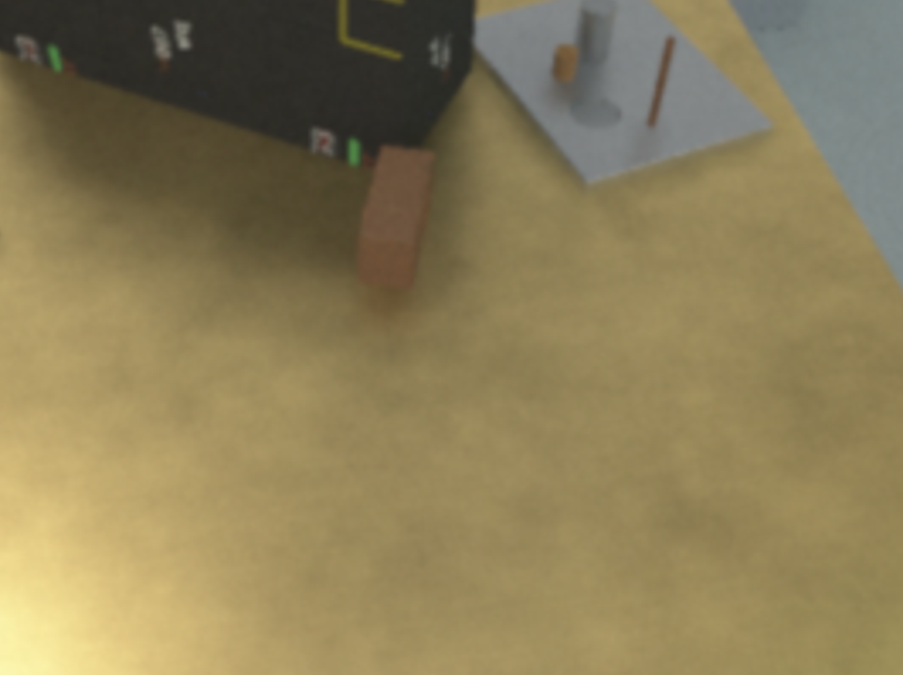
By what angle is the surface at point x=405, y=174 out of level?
1°.

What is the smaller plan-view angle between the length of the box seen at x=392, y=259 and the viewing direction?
4°.

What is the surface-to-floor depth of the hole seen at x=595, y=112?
5 millimetres.

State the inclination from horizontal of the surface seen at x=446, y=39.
90°.

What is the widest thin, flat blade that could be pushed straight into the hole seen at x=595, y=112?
28 millimetres.

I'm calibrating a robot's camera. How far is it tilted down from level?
49°.

